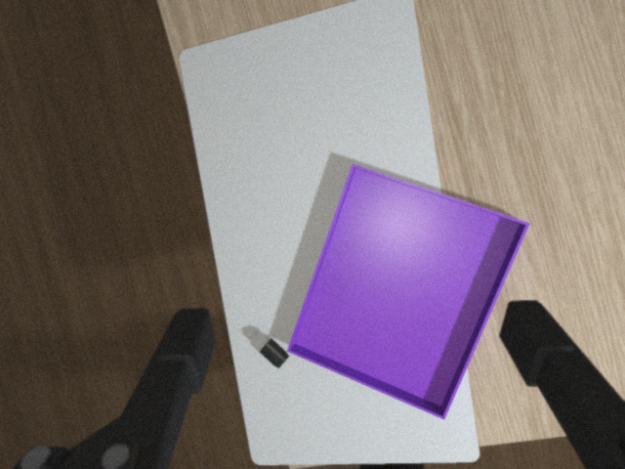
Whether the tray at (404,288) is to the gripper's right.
yes
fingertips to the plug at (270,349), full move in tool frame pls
The fingertips need to go 5.4 cm left, 20.7 cm down and 18.5 cm forward.
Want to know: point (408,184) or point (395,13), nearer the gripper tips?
That's point (408,184).
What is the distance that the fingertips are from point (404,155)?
About 26.0 cm from point (404,155).
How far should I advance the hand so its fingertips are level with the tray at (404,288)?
19.6 cm from the fingertips.
